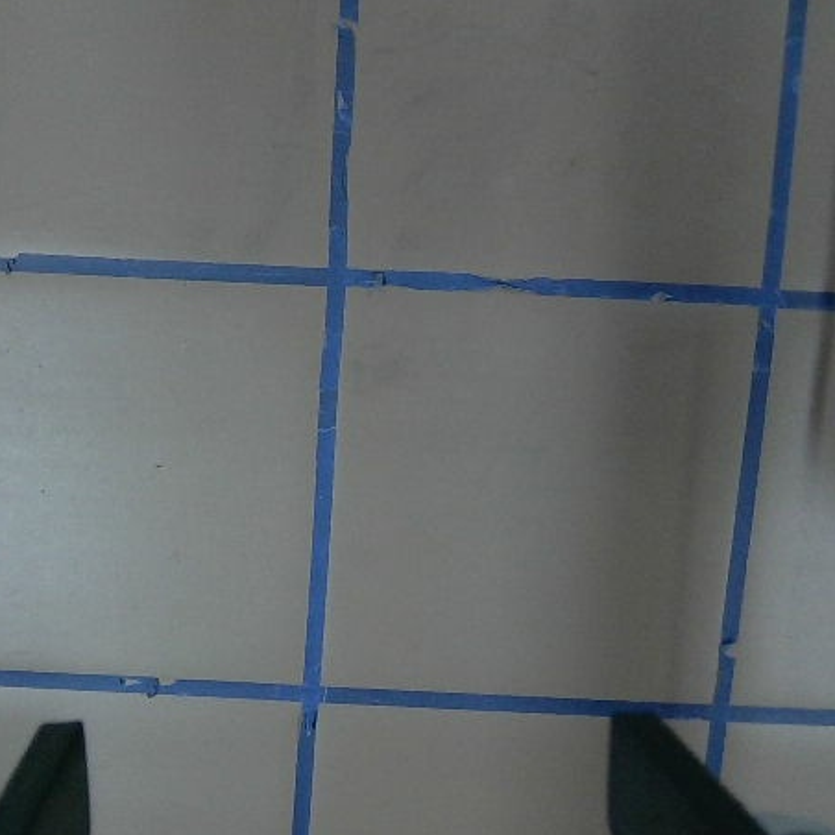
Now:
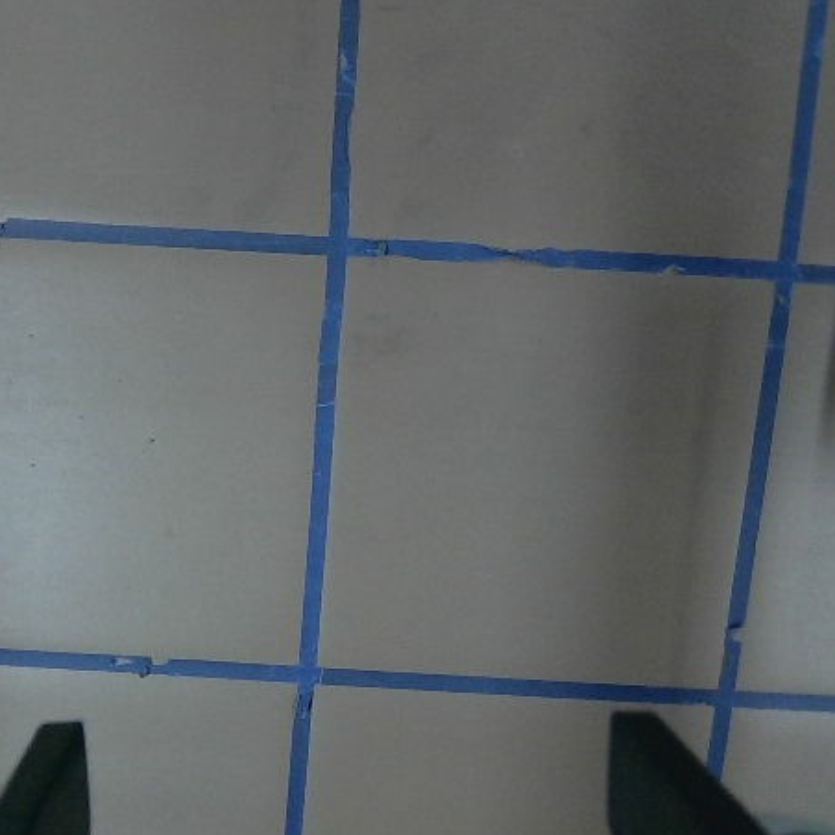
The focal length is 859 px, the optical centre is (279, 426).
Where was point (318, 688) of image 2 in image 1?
[322, 706]
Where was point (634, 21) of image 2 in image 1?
[618, 60]
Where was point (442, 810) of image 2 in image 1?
[445, 826]
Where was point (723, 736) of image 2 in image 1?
[719, 750]
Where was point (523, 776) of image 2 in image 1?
[524, 792]
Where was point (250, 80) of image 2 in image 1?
[251, 119]
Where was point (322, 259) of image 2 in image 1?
[322, 290]
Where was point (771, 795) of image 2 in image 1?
[767, 808]
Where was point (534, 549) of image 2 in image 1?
[531, 568]
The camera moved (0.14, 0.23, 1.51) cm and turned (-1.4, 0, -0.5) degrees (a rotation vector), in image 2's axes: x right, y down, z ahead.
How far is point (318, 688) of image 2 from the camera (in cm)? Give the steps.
Match in image 1: (322, 706)
Lens distortion: small
With the camera's turn undone = (322, 706) rotated by (1.4, 0, 0.5) degrees = (319, 683)
Disparity in y = 683 - 688 = -5 px, too small to triangulate
Depth by eye: about 49.2 cm
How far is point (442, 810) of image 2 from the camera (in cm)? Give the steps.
Match in image 1: (445, 826)
Lens distortion: small
With the camera's turn undone = (445, 826) rotated by (1.4, 0, 0.5) degrees = (440, 802)
Disparity in y = 802 - 810 = -8 px, too small to triangulate
Depth by eye: about 50.2 cm
